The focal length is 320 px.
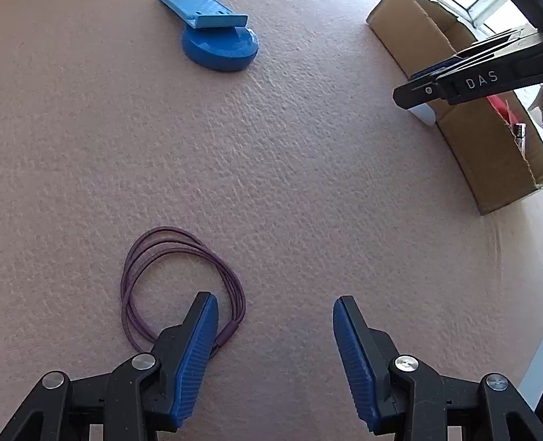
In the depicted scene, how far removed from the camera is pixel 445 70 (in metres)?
0.147

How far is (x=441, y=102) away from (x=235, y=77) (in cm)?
20.0

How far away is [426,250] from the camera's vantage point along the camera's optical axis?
7.65 inches

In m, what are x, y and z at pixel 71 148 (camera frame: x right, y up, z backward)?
(-0.093, 0.033, -0.124)

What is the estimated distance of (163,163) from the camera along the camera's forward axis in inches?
5.57

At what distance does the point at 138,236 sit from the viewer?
125 mm

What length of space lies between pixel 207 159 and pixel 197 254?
0.050 meters

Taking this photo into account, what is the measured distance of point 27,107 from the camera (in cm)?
11.9

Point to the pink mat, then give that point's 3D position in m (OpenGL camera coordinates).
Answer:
(274,175), at (0.002, 0.024, -0.165)

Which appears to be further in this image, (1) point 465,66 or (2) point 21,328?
(1) point 465,66

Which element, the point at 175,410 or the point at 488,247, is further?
the point at 488,247

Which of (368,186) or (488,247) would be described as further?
(488,247)

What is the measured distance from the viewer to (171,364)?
0.077 meters

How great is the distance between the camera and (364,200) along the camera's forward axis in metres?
0.186

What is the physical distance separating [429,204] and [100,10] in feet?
0.901

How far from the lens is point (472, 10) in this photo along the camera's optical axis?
0.740 metres

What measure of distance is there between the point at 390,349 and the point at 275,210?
91 millimetres

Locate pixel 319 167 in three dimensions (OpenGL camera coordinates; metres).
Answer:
(0.028, 0.031, -0.180)
